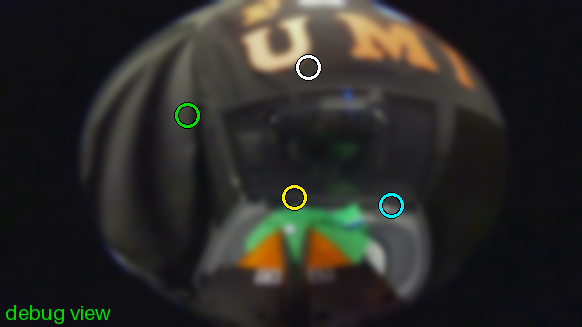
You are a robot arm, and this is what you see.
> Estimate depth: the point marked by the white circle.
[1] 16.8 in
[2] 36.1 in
1
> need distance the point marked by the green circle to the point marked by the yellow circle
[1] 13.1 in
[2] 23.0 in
2
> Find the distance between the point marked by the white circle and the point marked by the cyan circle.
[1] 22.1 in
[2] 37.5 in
1
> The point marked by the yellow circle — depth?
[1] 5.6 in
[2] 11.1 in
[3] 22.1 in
2
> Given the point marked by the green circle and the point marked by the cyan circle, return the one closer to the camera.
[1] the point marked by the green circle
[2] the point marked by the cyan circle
2
